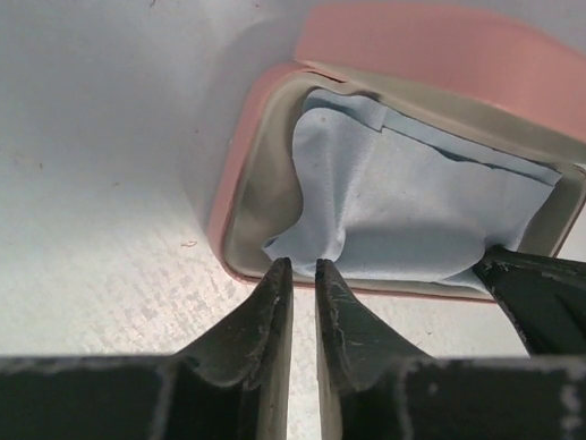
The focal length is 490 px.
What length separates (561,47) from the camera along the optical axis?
7.7 centimetres

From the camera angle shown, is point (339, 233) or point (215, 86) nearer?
point (215, 86)

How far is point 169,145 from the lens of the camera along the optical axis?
0.465ft

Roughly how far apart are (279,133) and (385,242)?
63 mm

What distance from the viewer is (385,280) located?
192 millimetres

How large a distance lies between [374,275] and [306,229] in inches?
1.40

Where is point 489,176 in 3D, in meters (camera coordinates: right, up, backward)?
(0.080, 0.018, -0.195)

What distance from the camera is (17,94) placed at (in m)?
0.121

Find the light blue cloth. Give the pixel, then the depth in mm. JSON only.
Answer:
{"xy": [404, 197], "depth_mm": 182}

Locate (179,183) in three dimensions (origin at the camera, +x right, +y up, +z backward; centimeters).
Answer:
(-3.4, 1.1, -14.8)

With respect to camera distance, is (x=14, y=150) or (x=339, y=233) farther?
(x=339, y=233)

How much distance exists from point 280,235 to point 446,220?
0.074 meters

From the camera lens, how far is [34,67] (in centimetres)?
12.0

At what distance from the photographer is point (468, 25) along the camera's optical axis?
0.077m

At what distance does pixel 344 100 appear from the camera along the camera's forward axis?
14.7cm

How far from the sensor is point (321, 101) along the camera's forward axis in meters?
0.147

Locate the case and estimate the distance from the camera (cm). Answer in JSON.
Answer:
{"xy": [504, 55], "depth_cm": 7.6}

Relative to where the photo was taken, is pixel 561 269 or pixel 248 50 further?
pixel 561 269

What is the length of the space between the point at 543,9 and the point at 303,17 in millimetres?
101
